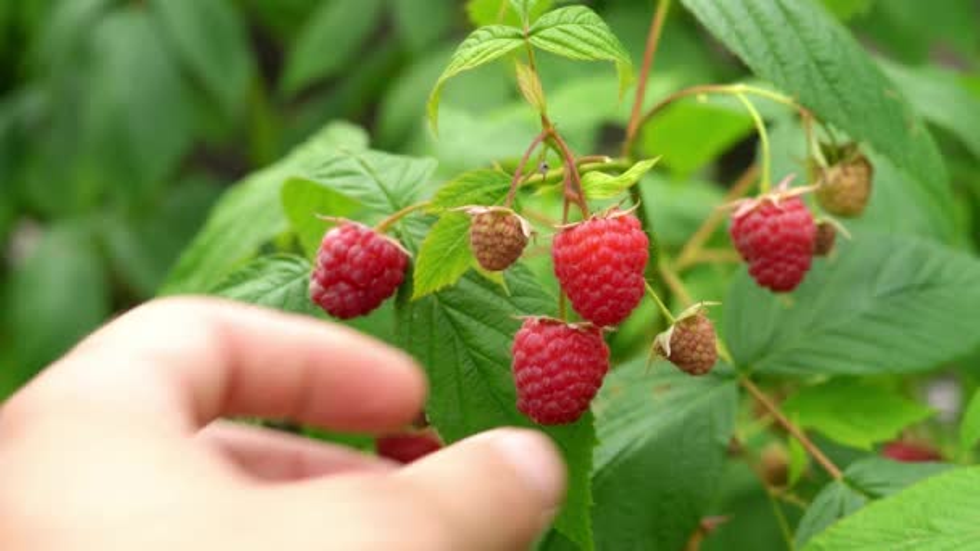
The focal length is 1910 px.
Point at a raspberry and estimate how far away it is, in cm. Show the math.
Location: (602, 266)
Opposite edges: (600, 326), (606, 215)
Span in the image = sqrt((606 - 600)**2 + (326 - 215)**2) = 111 px
True span ~ 2.1 cm
Depth = focal length * true span / span in the image = 1910 * 2.1 / 111 = 36.1 cm
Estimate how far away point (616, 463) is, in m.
0.407
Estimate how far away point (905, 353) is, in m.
0.428
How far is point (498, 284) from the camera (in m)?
0.381
